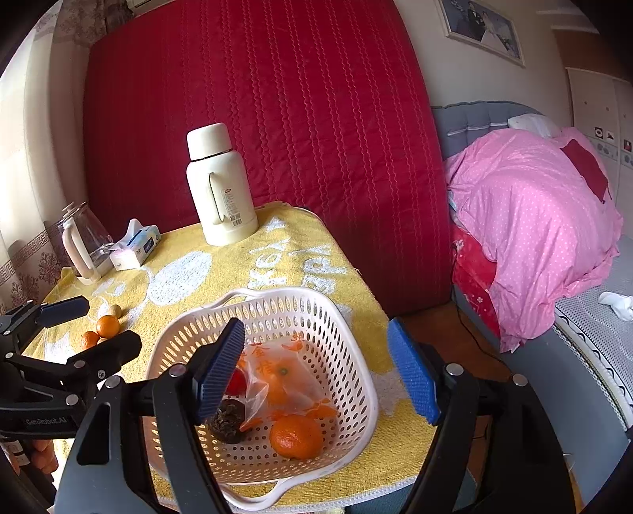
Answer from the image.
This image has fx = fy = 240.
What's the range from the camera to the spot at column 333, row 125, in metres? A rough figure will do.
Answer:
0.89
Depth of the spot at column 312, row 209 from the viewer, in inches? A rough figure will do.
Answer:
38
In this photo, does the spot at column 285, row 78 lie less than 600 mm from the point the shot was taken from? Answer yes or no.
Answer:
No.
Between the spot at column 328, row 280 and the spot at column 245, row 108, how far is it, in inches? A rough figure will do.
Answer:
34
